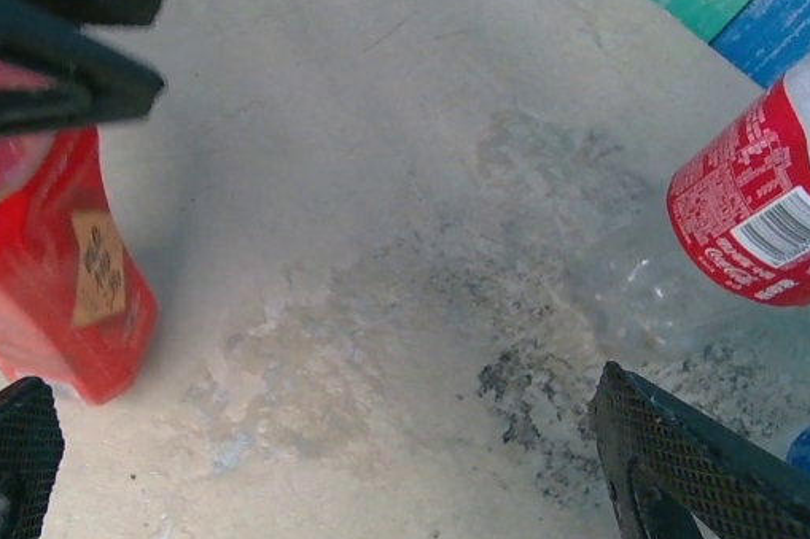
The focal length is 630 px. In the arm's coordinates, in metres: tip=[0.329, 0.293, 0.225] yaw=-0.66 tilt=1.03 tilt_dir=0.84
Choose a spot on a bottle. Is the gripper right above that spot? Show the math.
Bottle: at (21, 271)
Where the gripper would land: (267, 512)
Offset right in the picture ≈ -0.075 m
Offset up in the picture ≈ 0.047 m
Picture right, in the arm's axes = (cos(yaw), sin(yaw)) = (cos(-0.66), sin(-0.66)) = (0.790, -0.613)
Picture up, in the arm's axes = (-sin(yaw), cos(yaw)) = (0.613, 0.790)
Move = offset right × picture right + offset up × picture up = -0.075 × (0.790, -0.613) + 0.047 × (0.613, 0.790) = (-0.030, 0.083) m
Goal = tip + move = (0.329, 0.293) + (-0.030, 0.083) = (0.299, 0.376) m
Distance to move = √((-0.030)² + 0.083²) = 0.088 m
Lined up (within 0.02 m)? 0.088 ≥ 0.02, so no
